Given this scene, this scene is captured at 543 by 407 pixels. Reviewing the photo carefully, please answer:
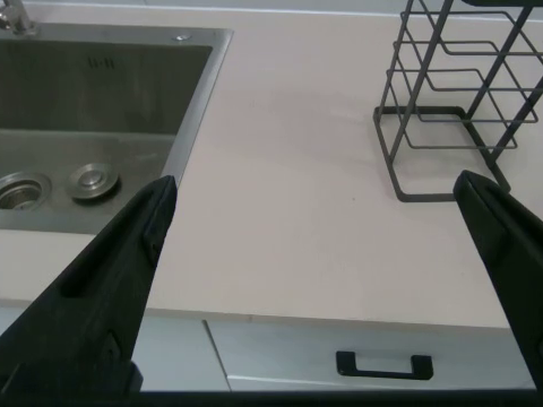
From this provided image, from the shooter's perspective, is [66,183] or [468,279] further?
[66,183]

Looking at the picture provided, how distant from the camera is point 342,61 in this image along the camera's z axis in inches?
20.35

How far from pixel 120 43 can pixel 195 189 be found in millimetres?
358

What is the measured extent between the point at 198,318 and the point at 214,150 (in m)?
0.187

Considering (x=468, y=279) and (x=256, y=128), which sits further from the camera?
(x=256, y=128)

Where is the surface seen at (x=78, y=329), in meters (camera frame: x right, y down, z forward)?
(-0.036, 0.024, 0.071)

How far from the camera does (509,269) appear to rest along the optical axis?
0.093 meters

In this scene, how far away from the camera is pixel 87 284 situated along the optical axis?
83mm

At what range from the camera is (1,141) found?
2.219 ft

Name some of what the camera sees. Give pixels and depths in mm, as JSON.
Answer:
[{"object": "drawer handle", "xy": [384, 364], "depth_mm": 357}, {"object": "rack", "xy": [474, 102], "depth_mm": 413}]

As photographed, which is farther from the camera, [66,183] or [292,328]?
[66,183]

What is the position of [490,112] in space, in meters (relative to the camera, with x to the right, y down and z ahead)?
(0.261, -0.109, 0.427)

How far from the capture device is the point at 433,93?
0.457m

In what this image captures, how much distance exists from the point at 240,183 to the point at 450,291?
0.208m

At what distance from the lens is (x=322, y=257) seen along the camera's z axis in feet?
0.986

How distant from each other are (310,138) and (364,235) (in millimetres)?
139

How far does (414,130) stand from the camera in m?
0.402

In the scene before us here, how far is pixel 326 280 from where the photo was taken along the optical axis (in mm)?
286
